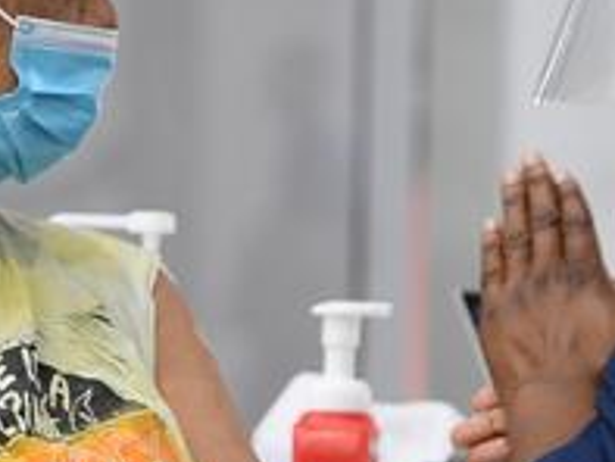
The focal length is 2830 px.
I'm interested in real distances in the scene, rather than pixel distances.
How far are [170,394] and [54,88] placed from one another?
28 cm

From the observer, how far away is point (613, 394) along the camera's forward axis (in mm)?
1927

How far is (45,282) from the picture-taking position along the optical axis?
2236 millimetres

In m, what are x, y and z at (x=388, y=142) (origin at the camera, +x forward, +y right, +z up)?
(5.29, 0.15, 0.17)

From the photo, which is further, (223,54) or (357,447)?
(223,54)

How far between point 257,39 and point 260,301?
0.47 metres

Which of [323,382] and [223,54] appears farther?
[223,54]

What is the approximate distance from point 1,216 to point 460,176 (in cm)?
339

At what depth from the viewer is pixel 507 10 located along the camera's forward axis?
222 inches

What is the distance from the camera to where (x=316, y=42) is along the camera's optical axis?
5132 millimetres

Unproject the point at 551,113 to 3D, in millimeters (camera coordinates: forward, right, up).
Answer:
(5610, 483, 232)

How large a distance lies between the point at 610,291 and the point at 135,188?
274cm

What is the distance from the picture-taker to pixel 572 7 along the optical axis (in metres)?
2.32

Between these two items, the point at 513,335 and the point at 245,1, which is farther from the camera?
the point at 245,1

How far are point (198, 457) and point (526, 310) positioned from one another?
0.30 metres

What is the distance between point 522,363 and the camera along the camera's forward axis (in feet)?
6.92

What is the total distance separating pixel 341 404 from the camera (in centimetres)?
237

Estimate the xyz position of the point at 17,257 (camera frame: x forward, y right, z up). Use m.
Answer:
(2.23, -0.23, -0.02)

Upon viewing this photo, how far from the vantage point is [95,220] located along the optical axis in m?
2.54

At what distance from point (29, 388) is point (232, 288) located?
2837 mm

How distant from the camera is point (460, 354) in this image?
4.89m
